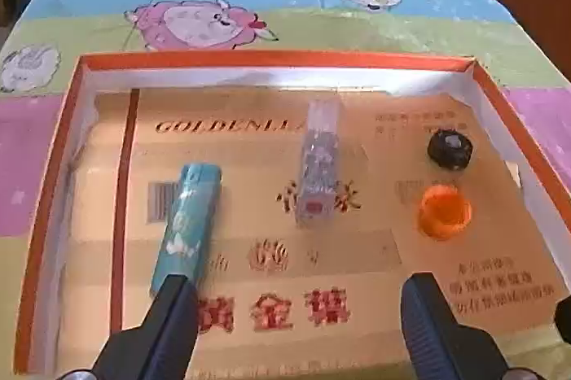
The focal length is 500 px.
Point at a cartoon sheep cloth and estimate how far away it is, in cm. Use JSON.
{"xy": [169, 26], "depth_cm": 42.2}
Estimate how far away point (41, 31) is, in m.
0.396
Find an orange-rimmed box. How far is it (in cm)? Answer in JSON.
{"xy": [296, 308], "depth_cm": 23.6}
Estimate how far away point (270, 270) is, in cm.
24.9
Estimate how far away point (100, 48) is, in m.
0.383
